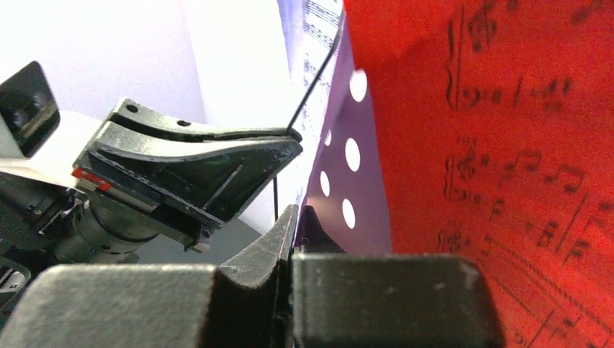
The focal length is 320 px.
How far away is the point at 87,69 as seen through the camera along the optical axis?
68.3 cm

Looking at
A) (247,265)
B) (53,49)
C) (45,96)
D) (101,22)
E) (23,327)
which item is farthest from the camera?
(101,22)

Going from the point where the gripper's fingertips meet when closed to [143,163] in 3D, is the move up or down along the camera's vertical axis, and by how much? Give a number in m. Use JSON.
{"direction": "up", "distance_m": 0.024}

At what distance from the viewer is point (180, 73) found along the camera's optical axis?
839 mm

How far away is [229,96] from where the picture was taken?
815 millimetres

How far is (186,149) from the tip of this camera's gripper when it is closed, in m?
0.10

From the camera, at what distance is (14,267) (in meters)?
0.23

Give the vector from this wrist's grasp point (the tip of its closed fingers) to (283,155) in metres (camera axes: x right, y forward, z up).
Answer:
(-0.015, 0.070, 0.031)

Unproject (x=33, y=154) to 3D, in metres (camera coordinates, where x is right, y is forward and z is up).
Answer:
(-0.159, 0.177, 0.011)

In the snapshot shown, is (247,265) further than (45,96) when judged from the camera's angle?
No

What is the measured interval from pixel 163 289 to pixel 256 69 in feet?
2.37

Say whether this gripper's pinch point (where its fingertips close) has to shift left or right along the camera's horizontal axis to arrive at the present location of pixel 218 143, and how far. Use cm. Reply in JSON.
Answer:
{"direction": "left", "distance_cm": 5.7}

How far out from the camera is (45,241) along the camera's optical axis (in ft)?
0.77

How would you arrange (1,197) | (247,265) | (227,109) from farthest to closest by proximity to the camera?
1. (227,109)
2. (1,197)
3. (247,265)

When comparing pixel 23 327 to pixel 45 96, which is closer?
pixel 23 327

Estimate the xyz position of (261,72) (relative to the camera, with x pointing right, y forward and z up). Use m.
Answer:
(-0.115, 0.700, 0.222)

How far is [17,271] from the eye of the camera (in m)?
0.24

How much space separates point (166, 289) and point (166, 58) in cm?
90.0

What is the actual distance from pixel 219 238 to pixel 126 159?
2.378ft

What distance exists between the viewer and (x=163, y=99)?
2.715 feet

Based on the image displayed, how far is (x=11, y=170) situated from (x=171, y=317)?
21.1 cm

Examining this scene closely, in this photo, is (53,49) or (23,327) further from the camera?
(53,49)

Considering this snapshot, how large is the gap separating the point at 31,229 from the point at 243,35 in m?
0.59

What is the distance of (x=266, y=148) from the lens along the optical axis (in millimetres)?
213

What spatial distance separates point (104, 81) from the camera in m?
0.71

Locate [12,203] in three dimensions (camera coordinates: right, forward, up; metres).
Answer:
(-0.200, 0.208, -0.021)

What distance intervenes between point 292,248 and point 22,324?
6.7 cm
